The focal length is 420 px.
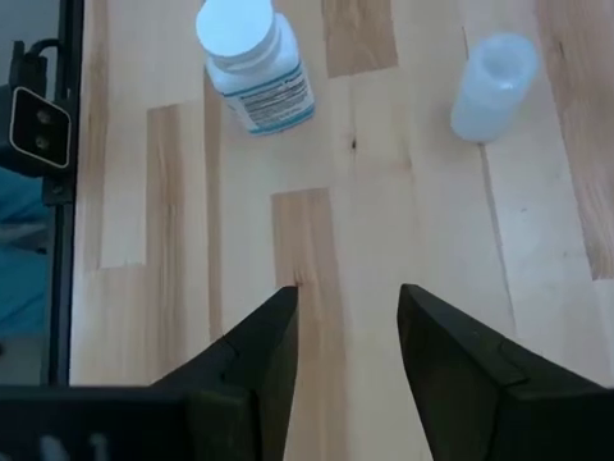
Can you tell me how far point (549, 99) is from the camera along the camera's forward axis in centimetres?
24.7

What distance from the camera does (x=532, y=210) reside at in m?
0.236

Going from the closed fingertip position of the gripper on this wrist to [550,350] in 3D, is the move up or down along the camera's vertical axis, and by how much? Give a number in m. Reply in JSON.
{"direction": "down", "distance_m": 0.044}

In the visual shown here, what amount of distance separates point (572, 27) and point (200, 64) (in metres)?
0.242

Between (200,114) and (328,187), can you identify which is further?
(200,114)

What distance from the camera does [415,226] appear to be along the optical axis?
9.70 inches

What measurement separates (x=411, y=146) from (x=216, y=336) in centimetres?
16.6

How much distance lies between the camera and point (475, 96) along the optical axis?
0.670 ft

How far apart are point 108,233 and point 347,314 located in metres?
0.169

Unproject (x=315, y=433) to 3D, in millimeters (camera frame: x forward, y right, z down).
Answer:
(233, 5, 114)

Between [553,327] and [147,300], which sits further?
[147,300]

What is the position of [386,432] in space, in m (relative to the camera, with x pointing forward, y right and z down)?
(0.227, 0.044, 0.110)

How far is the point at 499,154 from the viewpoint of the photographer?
0.806 feet

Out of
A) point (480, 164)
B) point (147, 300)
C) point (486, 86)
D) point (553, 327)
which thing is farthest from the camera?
point (147, 300)

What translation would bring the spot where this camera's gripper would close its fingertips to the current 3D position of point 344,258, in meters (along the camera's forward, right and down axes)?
(0.141, 0.011, -0.003)

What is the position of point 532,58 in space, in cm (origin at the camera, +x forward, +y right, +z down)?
(19.3, 10.5, -8.0)

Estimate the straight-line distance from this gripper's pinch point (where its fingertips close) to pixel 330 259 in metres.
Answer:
0.143

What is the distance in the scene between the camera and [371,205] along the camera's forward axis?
25.4cm

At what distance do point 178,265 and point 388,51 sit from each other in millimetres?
194

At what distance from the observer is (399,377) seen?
23.1 cm

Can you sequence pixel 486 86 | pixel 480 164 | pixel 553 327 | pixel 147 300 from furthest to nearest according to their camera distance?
pixel 147 300
pixel 480 164
pixel 553 327
pixel 486 86

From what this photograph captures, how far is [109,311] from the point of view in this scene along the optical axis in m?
0.271

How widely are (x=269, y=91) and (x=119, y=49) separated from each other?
158 mm

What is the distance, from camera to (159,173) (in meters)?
0.284

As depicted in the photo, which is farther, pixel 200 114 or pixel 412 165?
pixel 200 114

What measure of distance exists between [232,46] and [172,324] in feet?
0.546

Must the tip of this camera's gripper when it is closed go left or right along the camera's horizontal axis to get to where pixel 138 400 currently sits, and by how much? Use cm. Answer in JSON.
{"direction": "left", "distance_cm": 2.5}
